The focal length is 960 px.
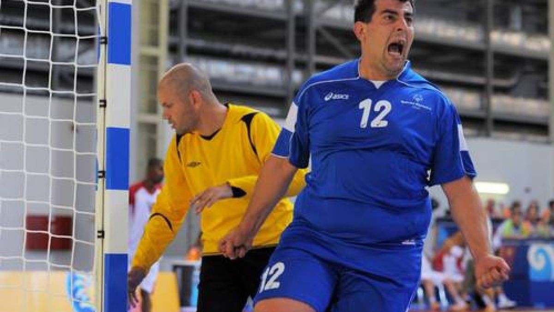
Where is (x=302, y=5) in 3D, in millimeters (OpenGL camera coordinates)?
(715, 4202, -26938)

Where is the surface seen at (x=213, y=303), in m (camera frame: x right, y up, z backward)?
(-0.31, -0.71, -4.66)

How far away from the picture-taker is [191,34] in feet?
92.3

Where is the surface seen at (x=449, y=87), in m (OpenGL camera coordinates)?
(6.06, 2.42, -33.91)

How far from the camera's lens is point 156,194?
34.9 ft

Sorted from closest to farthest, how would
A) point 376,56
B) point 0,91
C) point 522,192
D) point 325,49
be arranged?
point 376,56, point 0,91, point 522,192, point 325,49

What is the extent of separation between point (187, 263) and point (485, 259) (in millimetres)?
11051

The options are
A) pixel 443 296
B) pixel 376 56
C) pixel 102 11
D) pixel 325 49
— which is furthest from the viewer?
pixel 325 49

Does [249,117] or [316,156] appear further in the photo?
[249,117]

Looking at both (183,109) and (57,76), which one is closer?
(183,109)

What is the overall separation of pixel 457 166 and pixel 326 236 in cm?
59

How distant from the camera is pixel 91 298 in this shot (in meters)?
5.71

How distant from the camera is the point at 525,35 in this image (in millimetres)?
32594

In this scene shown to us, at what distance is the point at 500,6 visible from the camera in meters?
33.6

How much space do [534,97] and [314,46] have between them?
1166 centimetres

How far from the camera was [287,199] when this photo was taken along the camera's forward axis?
493cm

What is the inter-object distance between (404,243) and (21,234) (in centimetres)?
1025

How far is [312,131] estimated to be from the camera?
383cm

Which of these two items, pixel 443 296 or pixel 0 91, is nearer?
pixel 443 296

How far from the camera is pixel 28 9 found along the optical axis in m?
23.3

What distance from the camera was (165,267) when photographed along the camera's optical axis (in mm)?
17281

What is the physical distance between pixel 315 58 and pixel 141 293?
1846 centimetres

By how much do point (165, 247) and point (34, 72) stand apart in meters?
20.7
